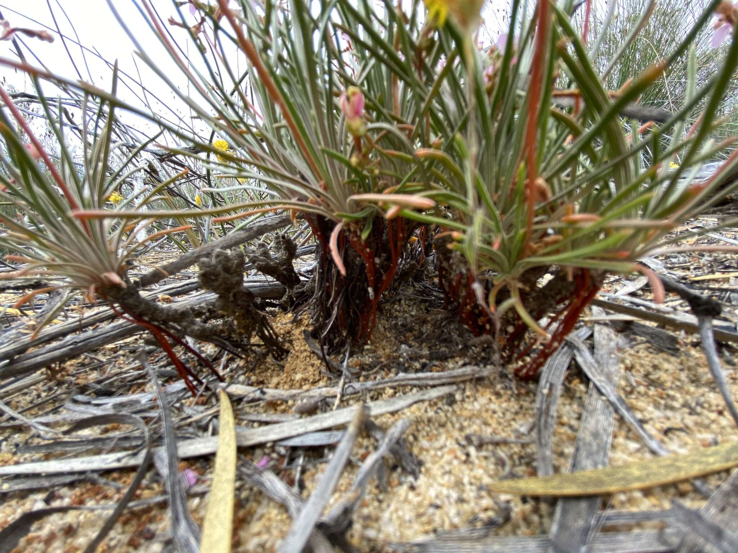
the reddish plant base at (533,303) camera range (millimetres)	108
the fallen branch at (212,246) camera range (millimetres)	140
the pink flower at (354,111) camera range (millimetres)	92
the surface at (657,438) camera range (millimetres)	97
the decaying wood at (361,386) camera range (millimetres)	124
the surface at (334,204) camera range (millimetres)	116
